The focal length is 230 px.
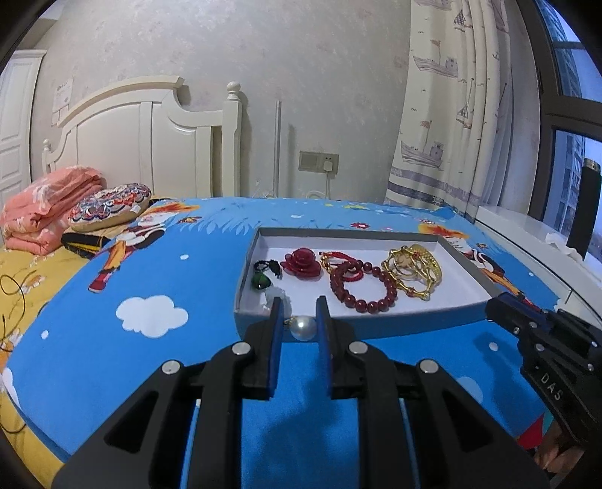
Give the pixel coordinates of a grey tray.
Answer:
(247,321)

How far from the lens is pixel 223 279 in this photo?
0.259 meters

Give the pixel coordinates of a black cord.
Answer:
[274, 267]

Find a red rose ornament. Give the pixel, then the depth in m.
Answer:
(301,259), 0.259 m

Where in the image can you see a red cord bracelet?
(340, 259)

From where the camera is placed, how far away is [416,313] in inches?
6.89

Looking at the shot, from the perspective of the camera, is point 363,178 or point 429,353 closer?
point 429,353

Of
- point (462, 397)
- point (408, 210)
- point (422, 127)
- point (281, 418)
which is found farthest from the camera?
point (422, 127)

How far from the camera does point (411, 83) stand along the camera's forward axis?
2.096 ft

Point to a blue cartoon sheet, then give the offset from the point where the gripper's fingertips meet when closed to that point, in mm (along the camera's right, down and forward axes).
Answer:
(158, 271), offset (-183, -5, 129)

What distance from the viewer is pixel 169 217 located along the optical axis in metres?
0.412

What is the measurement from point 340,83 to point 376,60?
22.9 centimetres

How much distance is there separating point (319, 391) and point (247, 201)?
44.4 centimetres

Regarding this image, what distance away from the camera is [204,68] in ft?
2.484

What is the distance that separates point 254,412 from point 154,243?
12.28 inches

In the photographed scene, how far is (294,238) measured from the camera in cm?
32.2

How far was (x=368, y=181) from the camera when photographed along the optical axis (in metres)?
1.030

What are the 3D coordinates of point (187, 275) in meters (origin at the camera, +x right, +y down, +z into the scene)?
(-0.137, 0.033, 0.259)

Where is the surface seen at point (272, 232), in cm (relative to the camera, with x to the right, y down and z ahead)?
(-3.8, -2.1, 31.8)

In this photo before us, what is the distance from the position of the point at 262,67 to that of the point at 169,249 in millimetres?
922

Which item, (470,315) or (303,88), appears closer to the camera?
(470,315)

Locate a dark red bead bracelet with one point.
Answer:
(361, 286)

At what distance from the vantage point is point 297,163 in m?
0.984
